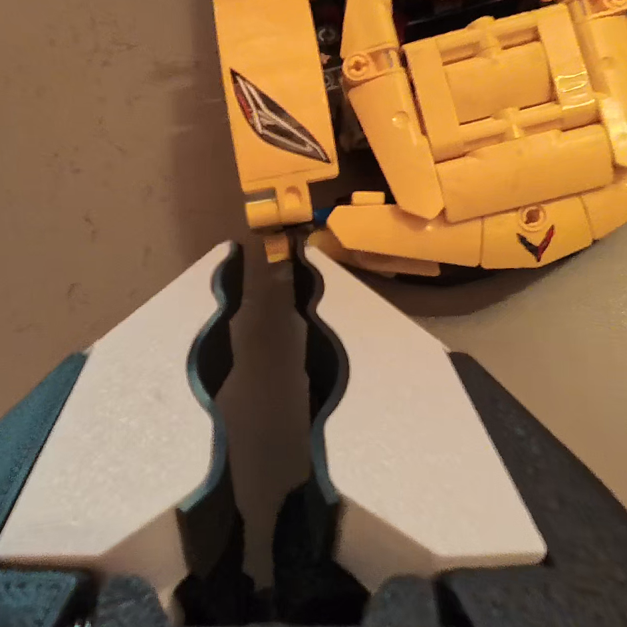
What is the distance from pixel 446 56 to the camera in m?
0.136

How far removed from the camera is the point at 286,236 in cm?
14.6

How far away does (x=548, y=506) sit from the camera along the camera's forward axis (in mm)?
72

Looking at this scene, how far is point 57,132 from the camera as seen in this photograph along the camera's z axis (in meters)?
0.184

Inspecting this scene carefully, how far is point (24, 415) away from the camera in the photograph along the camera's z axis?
3.13 inches

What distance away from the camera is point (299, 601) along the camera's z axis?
145 millimetres
